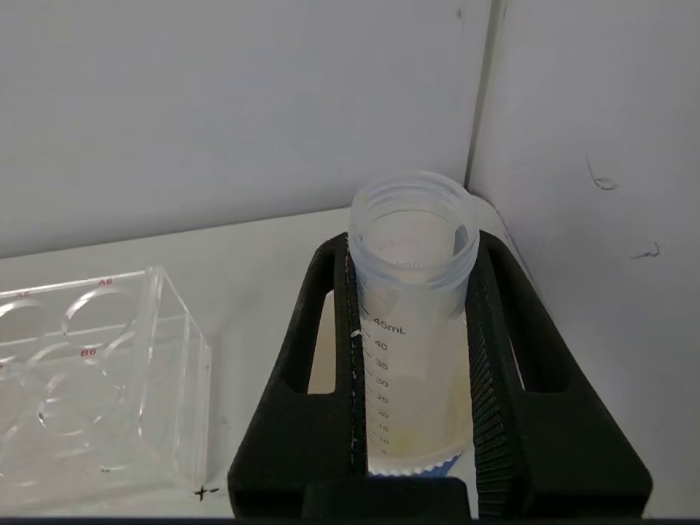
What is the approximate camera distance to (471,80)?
299 millimetres

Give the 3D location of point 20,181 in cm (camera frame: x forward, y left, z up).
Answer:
(30.2, 20.4, 5.0)

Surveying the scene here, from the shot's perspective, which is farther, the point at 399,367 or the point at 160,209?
the point at 160,209

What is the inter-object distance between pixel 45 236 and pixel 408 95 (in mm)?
264

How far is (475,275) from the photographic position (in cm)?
11.2

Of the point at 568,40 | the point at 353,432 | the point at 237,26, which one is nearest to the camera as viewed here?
the point at 353,432

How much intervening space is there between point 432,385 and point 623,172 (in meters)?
0.120

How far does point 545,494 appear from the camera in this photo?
2.53 inches

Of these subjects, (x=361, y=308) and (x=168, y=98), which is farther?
(x=168, y=98)

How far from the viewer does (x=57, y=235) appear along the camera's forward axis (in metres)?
0.335

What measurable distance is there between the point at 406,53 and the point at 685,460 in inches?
9.59

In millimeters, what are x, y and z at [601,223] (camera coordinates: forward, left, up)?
(200, -109, 17)

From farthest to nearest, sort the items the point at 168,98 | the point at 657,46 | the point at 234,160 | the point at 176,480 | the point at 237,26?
1. the point at 234,160
2. the point at 168,98
3. the point at 237,26
4. the point at 176,480
5. the point at 657,46

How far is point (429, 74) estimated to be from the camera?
0.953ft

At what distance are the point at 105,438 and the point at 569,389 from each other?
222 mm

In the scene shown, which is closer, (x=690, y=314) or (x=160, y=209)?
(x=690, y=314)

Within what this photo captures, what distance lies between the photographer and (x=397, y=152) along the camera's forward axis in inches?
12.92

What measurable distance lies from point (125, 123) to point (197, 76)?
0.054 m

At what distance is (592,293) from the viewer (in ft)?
0.714

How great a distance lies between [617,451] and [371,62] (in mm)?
258

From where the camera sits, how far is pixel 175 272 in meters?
0.313

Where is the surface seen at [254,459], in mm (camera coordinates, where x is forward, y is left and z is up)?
(73, 14, -30)

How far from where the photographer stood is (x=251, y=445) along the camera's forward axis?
75 millimetres
